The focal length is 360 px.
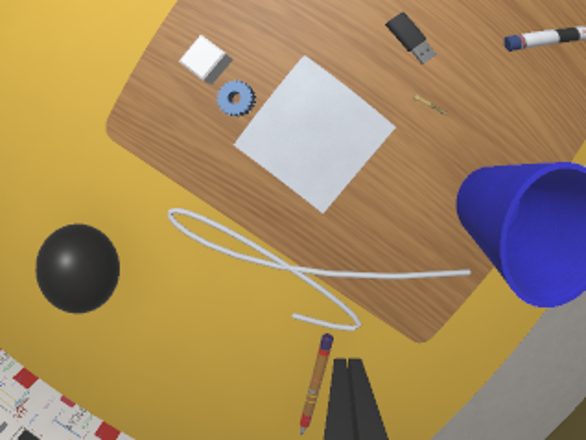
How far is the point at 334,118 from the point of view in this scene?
0.576 ft

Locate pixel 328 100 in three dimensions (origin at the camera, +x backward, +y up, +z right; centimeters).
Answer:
(-17.4, 6.0, 1.7)

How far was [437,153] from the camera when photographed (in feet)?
0.756

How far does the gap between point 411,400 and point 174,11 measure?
0.364 meters

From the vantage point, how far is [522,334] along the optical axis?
0.834ft

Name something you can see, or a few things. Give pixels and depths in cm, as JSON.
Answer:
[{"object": "cup", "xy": [540, 227], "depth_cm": 20.1}, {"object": "cube", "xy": [314, 133], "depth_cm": 17.8}, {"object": "gear", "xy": [229, 96], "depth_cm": 22.3}, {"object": "pen", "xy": [316, 382], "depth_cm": 26.7}, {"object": "USB stick", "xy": [411, 37], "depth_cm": 20.6}, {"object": "ball", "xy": [78, 269], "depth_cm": 20.7}]

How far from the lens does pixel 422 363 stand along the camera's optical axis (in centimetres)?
26.7

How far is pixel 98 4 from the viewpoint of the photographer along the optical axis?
0.222 meters

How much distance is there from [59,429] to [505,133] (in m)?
0.639

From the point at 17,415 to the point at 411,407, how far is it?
0.534 meters

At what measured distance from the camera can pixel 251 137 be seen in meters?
0.181

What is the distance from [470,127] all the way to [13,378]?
670mm

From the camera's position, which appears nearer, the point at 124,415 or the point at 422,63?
the point at 422,63

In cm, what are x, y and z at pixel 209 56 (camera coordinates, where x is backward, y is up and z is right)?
(-20.7, 10.3, -5.2)

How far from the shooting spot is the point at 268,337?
27.1 cm

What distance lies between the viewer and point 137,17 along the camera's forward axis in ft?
0.734
